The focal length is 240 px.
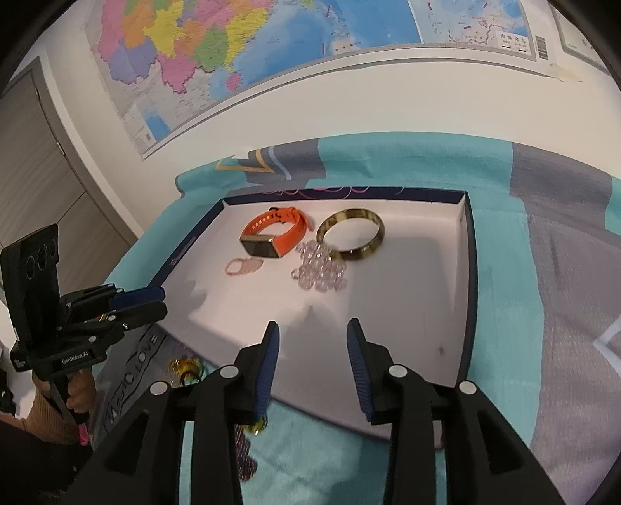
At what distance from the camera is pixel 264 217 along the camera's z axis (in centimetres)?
25.9

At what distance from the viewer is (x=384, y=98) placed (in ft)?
0.720

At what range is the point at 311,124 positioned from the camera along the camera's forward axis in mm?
293

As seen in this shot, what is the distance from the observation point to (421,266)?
0.167 m

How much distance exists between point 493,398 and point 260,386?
0.418ft

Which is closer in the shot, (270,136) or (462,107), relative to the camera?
(462,107)

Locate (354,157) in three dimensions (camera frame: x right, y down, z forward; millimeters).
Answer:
(57, -144, 282)

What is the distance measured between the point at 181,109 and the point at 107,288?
1.287ft

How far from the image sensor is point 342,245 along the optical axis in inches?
8.19

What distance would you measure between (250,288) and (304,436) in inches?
5.33

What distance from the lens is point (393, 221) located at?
204 millimetres

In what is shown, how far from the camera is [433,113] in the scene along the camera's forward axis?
20.5 centimetres

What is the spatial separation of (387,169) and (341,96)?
11.2cm

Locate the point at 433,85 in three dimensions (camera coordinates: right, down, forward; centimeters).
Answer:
(13.4, -20.1, 17.8)

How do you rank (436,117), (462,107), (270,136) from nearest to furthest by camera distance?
(462,107), (436,117), (270,136)

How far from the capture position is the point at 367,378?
0.077 meters

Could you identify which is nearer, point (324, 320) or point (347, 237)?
point (324, 320)
